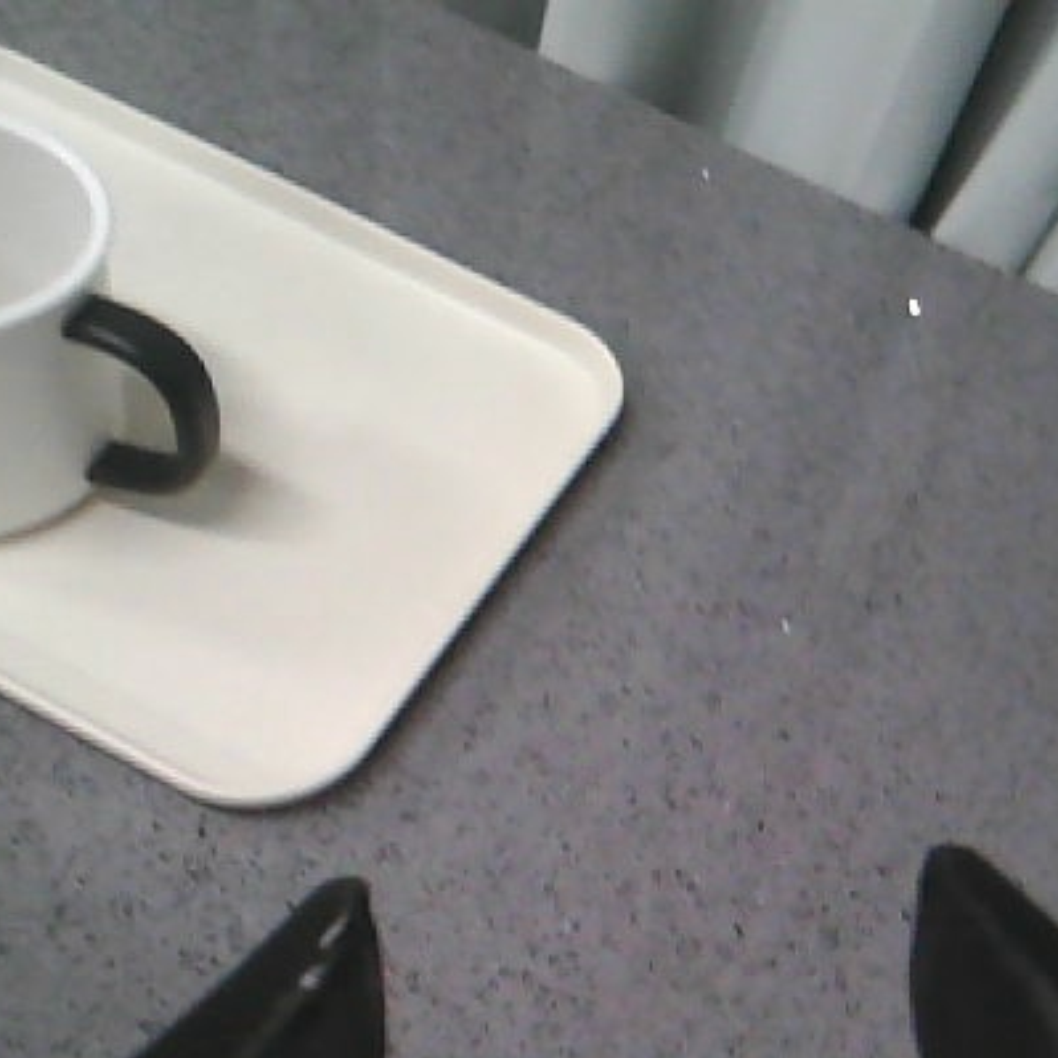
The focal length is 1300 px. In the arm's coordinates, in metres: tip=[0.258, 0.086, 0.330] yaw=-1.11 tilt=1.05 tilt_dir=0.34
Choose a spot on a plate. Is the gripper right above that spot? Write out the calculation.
Plate: at (383, 505)
Spot straight below the gripper: below the image
Gap right in the image ≈ -0.048 m
Gap up in the image ≈ 0.236 m
Image right, in the arm's axes = (cos(yaw), sin(yaw)) = (cos(-1.11), sin(-1.11)) = (0.445, -0.896)
Image up, in the arm's axes = (-sin(yaw), cos(yaw)) = (0.896, 0.445)
Move = gap right × image right + gap up × image up = -0.048 × (0.445, -0.896) + 0.236 × (0.896, 0.445) = (0.190, 0.148) m
Target = tip + move = (0.258, 0.086) + (0.190, 0.148) = (0.448, 0.234) m
Distance to move = √(0.190² + 0.148²) = 0.241 m
Lined up (within 0.02 m)? 0.241 ≥ 0.02, so no
